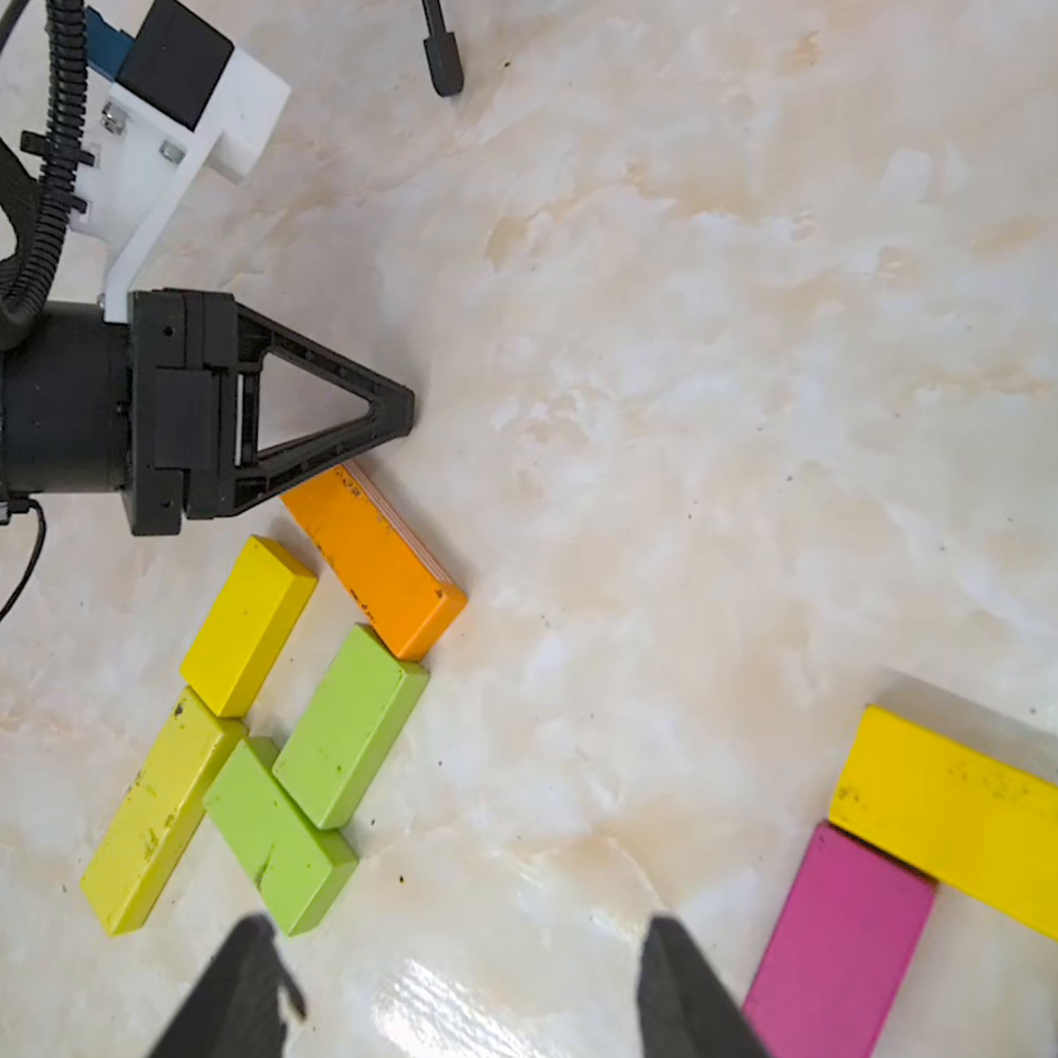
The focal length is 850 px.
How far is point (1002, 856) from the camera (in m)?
0.196
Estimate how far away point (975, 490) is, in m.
0.230
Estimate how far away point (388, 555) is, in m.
0.301
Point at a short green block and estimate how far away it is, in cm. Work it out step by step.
Position in the image: (367, 693)
Endpoints: (302, 808), (391, 653)
Apparent size = √((391 − 302)² + (808 − 653)²) = 179 px
True size ≈ 6.0 cm
Distance from the camera = focal length × true size ÷ apparent size = 850 × 6.0 ÷ 179 = 28.5 cm
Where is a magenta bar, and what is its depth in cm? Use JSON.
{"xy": [854, 908], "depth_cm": 20.7}
